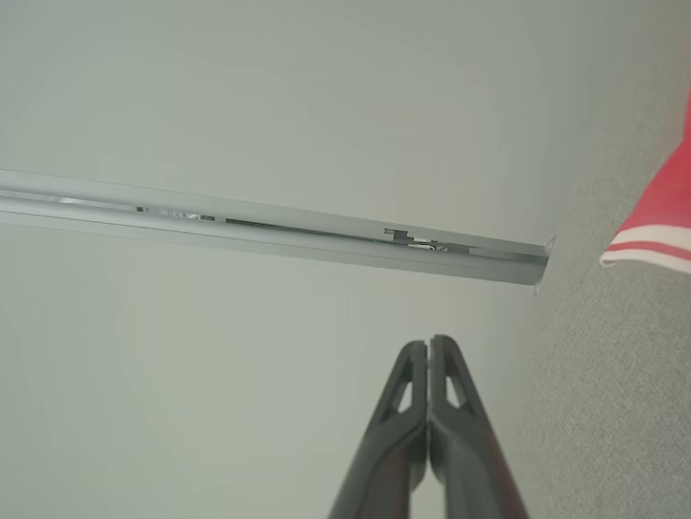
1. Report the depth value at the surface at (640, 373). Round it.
It's roughly 21cm from the lens.
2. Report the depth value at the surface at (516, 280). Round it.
It's roughly 70cm from the lens.
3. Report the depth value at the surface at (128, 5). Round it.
It's roughly 60cm from the lens.
